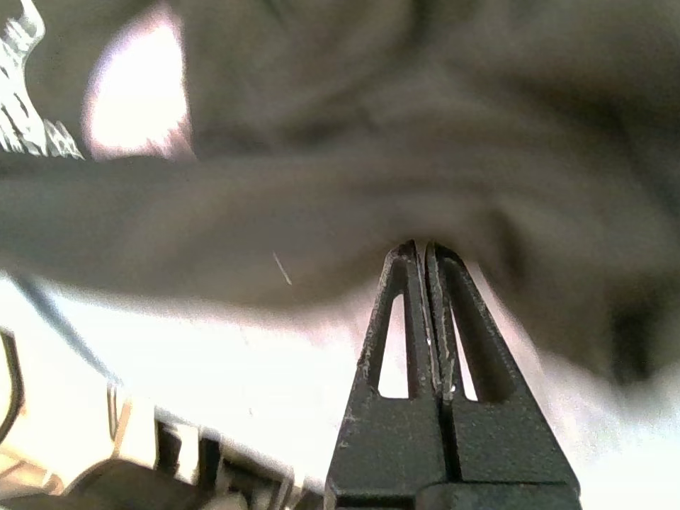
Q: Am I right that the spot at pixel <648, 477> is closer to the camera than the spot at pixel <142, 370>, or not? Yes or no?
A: yes
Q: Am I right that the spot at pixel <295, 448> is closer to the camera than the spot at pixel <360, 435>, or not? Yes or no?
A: no
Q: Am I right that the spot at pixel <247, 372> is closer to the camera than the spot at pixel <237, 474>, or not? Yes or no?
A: yes
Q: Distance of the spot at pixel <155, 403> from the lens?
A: The z-distance from the camera to the spot at pixel <155, 403> is 26.7 cm.
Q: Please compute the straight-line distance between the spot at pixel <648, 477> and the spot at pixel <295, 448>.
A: The actual distance between the spot at pixel <648, 477> and the spot at pixel <295, 448> is close to 15.1 cm.
